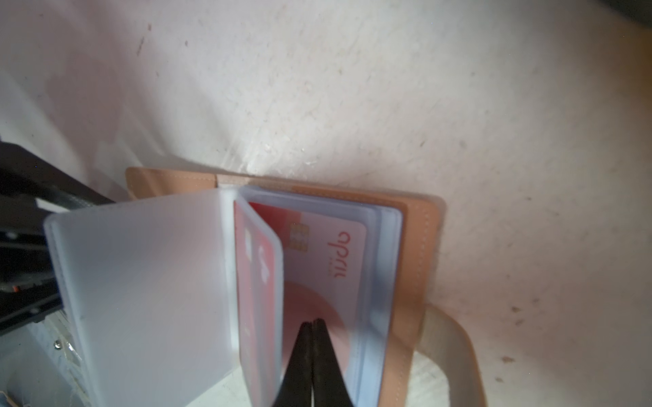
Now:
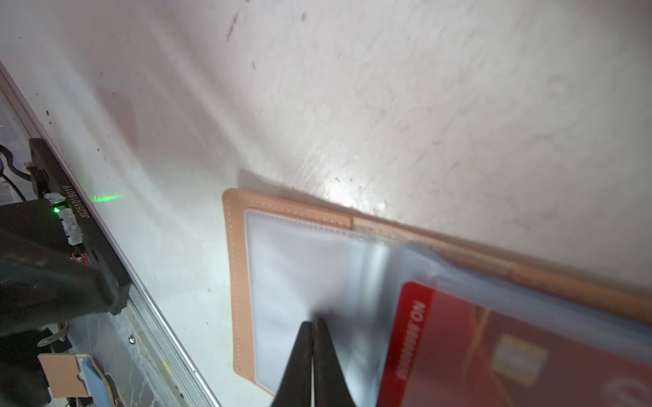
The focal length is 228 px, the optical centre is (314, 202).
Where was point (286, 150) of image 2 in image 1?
[184, 134]
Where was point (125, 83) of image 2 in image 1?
[51, 86]
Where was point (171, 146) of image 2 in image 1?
[96, 138]
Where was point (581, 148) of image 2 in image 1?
[324, 120]
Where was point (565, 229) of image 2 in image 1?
[328, 165]
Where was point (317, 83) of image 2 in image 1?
[198, 86]
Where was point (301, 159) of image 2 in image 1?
[194, 139]
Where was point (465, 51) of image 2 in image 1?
[270, 69]
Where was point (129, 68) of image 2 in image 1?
[55, 73]
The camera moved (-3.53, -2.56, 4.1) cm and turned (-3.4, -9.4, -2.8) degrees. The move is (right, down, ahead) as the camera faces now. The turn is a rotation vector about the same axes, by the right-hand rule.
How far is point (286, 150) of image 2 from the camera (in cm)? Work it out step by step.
In image 1: (184, 134)
Lens distortion: small
Corrected for the turn = (184, 134) rotated by (3.4, 9.4, 2.8) degrees = (231, 120)
Disparity in x = 231 - 286 = -55 px
Pixels from centre = 231 - 314 = -83 px
Depth = (focal length × move right - pixels from centre × move ahead) / disparity = (228 × (-3.53) - (-83) × 4.1) / (-55) = (-804.84 - (-340.3)) / (-55) = -464.54 / (-55) = 8.4 cm
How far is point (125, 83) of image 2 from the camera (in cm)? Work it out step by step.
In image 1: (51, 86)
Lens distortion: small
Corrected for the turn = (51, 86) rotated by (3.4, 9.4, 2.8) degrees = (124, 77)
Disparity in y = 77 - 83 = -6 px, too small to triangulate
Estimated depth ≈ 13.4 cm
